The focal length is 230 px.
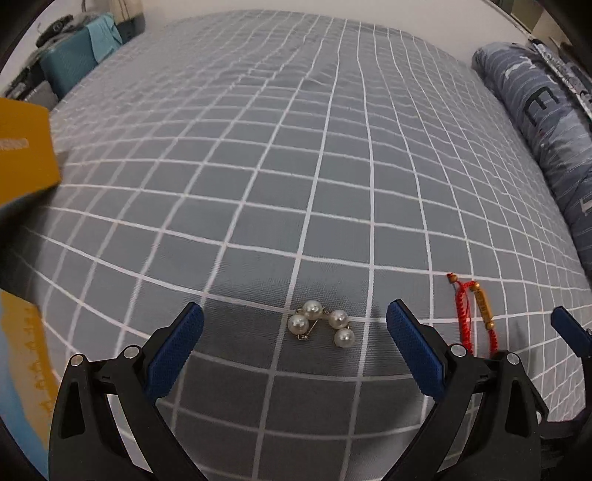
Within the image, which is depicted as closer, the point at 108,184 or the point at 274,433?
the point at 274,433

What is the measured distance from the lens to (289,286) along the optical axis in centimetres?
13.5

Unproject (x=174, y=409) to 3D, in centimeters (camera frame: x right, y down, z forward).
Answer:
(-6.8, 9.4, 9.0)

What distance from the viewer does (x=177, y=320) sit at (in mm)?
87

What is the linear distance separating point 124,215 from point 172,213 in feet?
0.157

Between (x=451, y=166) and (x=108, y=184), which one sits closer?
(x=108, y=184)

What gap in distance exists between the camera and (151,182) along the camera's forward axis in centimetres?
16.7

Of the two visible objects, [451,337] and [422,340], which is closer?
[422,340]

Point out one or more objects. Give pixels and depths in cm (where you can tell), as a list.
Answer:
- pearl brooch (338, 319): 12.0 cm
- grey checked bedspread (296, 166): 18.8 cm
- yellow box (22, 147)

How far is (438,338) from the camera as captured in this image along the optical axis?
72 mm

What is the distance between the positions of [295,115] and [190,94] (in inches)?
6.72

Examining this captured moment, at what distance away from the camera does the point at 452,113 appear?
320 mm

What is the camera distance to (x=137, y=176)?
170mm

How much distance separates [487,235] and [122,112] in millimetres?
520

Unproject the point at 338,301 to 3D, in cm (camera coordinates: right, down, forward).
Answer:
(2.7, 3.5, 13.3)

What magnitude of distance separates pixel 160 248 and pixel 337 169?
0.158 m

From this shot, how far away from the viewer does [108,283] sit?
0.392 feet

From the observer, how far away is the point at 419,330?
7.9 cm
